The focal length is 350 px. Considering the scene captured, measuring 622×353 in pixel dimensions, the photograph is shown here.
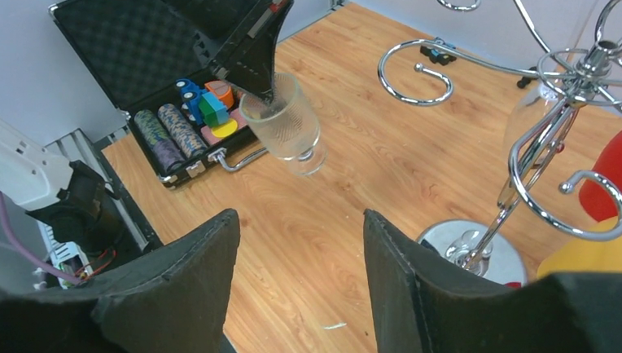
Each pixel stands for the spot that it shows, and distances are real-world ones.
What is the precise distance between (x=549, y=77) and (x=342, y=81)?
536 mm

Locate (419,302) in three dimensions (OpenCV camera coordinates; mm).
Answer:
(21, 24, 66)

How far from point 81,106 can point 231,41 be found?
0.58 m

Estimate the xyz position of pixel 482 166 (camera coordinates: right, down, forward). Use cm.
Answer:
(27.9, -1.6, 56.4)

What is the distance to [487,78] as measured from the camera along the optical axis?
685 millimetres

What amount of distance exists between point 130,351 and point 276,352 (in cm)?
41.5

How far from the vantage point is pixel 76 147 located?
0.71m

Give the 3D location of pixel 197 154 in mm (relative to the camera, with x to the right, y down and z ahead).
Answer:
(-195, -38, 600)

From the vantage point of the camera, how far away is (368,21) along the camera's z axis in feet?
2.81

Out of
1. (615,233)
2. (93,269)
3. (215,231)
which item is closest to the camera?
(215,231)

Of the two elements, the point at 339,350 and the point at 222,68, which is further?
the point at 339,350

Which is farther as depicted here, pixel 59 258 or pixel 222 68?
pixel 59 258

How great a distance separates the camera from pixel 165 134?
0.64 metres

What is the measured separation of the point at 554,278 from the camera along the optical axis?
0.111ft

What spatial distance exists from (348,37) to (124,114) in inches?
20.60

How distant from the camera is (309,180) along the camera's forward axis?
588 mm

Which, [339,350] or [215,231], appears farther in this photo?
[339,350]

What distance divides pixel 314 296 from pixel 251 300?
0.282ft

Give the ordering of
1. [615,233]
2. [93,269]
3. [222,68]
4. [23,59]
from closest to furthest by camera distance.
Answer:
[615,233]
[222,68]
[93,269]
[23,59]

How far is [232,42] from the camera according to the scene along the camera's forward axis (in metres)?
0.30

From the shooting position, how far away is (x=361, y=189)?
0.56 meters

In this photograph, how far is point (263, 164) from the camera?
62.1 cm

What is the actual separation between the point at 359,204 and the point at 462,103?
11.71 inches
